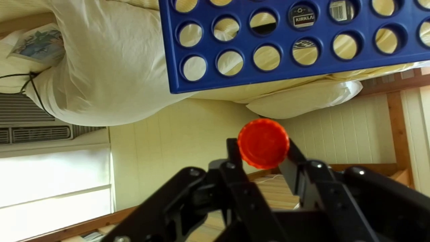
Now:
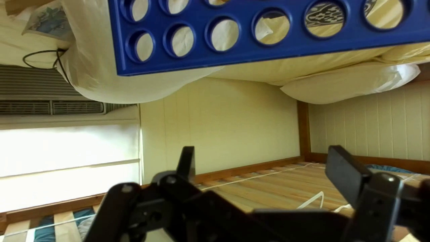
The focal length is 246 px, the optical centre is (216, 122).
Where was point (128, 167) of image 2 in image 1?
[99, 193]
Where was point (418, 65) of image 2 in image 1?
[360, 81]
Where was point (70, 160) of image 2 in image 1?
[33, 192]
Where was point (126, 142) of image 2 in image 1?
[95, 167]
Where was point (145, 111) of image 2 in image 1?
[115, 134]
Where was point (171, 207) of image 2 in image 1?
on the gripper
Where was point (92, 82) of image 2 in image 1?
[83, 104]
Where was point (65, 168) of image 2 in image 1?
[27, 201]
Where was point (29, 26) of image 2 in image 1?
[14, 49]
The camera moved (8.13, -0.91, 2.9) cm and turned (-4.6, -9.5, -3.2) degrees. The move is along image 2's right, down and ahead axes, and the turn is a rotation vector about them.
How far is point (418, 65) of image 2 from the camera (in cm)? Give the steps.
Same point in image 1: (360, 81)
Lens distortion: small
Corrected for the turn = (360, 81) rotated by (4.6, 9.5, 3.2) degrees = (428, 64)
Disparity in x = 428 − 418 = 10 px
Pixels from centre = 428 − 216 = 212 px
Depth = (focal length × move right − pixels from centre × move ahead) ÷ disparity = (246 × 8.13 − 212 × 2.9) ÷ 10 = (1999.98 − 614.8) ÷ 10 = 1385.18 ÷ 10 = 138.5 cm
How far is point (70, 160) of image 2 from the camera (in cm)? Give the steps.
Same point in image 1: (33, 192)
Lens distortion: small
Corrected for the turn = (33, 192) rotated by (4.6, 9.5, 3.2) degrees = (90, 157)
Disparity in x = 90 − 70 = 20 px
Pixels from centre = 90 − 216 = -126 px
Depth = (focal length × move right − pixels from centre × move ahead) ÷ disparity = (246 × 8.13 − (-126) × 2.9) ÷ 20 = (1999.98 − (-365.4)) ÷ 20 = 2365.38 ÷ 20 = 118.3 cm
